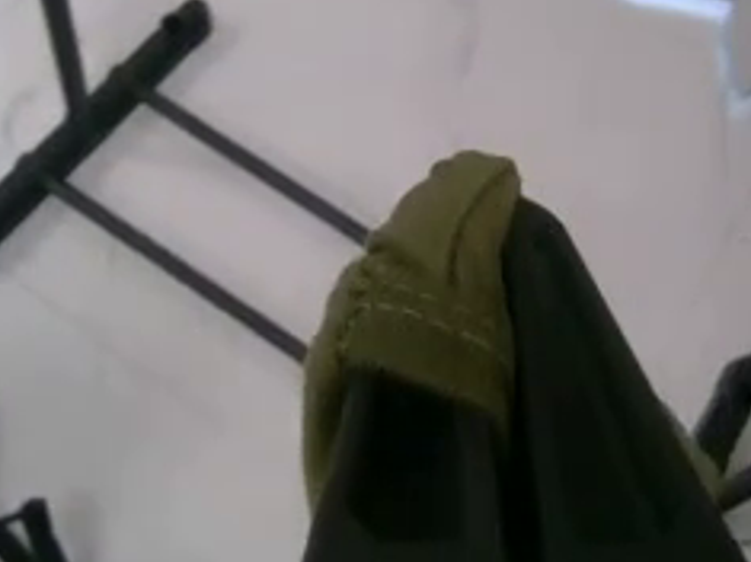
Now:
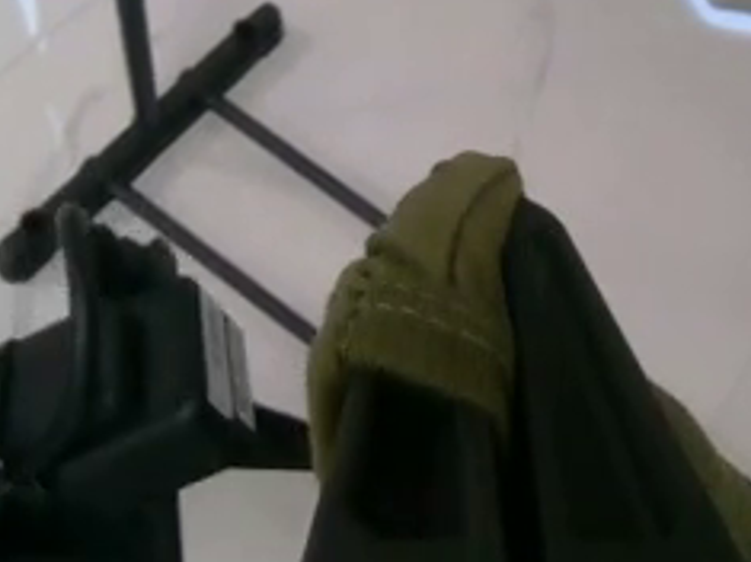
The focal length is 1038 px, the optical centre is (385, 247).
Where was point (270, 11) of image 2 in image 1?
[196, 5]
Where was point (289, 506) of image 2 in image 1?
[236, 485]
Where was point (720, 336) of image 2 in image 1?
[650, 300]
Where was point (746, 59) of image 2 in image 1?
[665, 33]
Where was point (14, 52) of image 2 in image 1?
out of view
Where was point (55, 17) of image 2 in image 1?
out of view
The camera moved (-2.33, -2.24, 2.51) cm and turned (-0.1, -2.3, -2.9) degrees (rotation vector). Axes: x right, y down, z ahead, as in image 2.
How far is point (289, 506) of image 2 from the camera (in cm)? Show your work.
Same point in image 1: (236, 485)
Lens distortion: small
Without the rotation = (236, 485) rotated by (0.1, 2.3, 2.9) degrees = (267, 475)
Shift in y = 475 - 506 = -31 px
Pixels from centre = 475 - 247 = 228 px
Depth = (focal length * move down - pixels from centre * move ahead) / shift = (1038 * (-2.24) - 228 * 2.51) / (-31) = (-2325.12 - 572.28) / (-31) = -2897.4 / (-31) = 93.5 cm
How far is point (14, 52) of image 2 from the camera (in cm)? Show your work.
Same point in image 1: out of view, so can't triangulate
Estimated depth ~ 111.8 cm
